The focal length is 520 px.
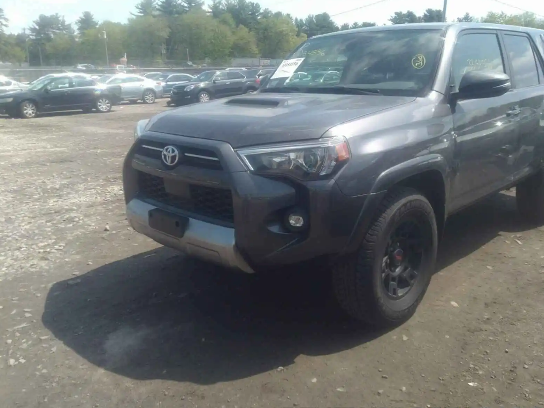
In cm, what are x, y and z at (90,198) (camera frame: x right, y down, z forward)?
(-233, -8, 682)

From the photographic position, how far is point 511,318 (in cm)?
355

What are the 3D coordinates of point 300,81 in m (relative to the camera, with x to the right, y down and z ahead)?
(0.24, -1.02, 4.34)

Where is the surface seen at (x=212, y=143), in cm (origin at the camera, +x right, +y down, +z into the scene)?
(-34, -36, 307)

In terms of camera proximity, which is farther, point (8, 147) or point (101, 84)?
point (101, 84)

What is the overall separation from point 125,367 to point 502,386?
2120mm

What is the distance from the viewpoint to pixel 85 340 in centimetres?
341

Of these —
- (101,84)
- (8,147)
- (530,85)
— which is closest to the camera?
(530,85)

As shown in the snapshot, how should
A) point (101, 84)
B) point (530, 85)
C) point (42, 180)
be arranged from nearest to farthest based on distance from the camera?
1. point (530, 85)
2. point (42, 180)
3. point (101, 84)

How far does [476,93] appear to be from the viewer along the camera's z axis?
143 inches

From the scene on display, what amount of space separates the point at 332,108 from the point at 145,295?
2.01 m

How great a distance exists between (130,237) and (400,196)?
3.07 meters

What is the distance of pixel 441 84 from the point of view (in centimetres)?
366

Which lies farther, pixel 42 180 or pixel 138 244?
pixel 42 180

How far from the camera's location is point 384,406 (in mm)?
2709

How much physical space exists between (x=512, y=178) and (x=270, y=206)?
2.79 metres

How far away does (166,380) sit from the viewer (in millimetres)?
2949

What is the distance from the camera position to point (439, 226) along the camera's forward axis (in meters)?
3.73

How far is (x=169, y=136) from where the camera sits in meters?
3.37

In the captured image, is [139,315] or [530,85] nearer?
[139,315]

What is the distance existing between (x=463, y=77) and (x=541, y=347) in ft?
6.04

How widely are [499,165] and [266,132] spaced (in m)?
2.33

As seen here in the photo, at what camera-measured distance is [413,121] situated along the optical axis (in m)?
3.34
